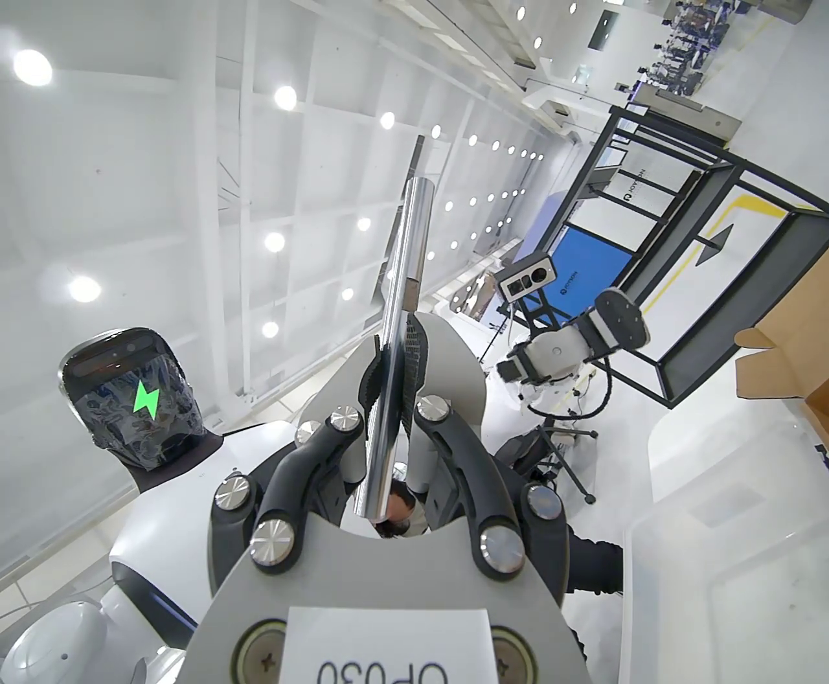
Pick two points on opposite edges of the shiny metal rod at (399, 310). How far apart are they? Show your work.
True size: about 13.6 cm
Edges: (368, 519), (420, 177)
Size in pixels = sqrt((420 - 368)^2 + (519 - 177)^2) = 346 px
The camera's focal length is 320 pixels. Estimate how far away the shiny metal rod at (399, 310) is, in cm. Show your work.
Depth = focal length * true size / size in pixels = 320 * 13.6 / 346 = 12.6 cm
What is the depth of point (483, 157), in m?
5.586
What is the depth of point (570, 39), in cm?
444.5
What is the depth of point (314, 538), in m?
0.062
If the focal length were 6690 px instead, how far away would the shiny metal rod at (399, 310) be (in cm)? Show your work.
Depth = focal length * true size / size in pixels = 6690 * 13.6 / 346 = 263.0 cm
